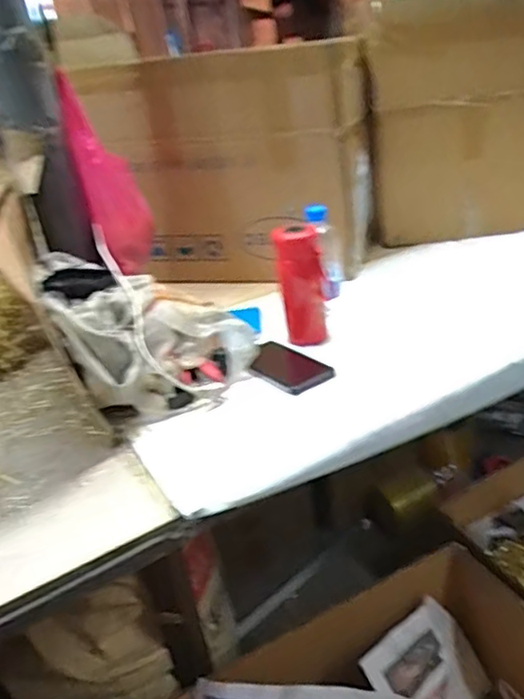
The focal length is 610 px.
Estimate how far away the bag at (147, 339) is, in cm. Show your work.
Edges: (93, 225), (199, 406)
Actual size ≈ 29.8 cm
Apparent size = √((199 - 93)² + (406 - 225)²) = 210 px
Distance = focal length × actual size / apparent size = 610 × 29.8 / 210 = 86.6 cm
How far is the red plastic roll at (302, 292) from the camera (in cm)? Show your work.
Edges: (291, 225), (312, 345)
Actual size ≈ 18.2 cm
Apparent size = √((312 - 291)² + (345 - 225)²) = 122 px
Distance = focal length × actual size / apparent size = 610 × 18.2 / 122 = 91.0 cm
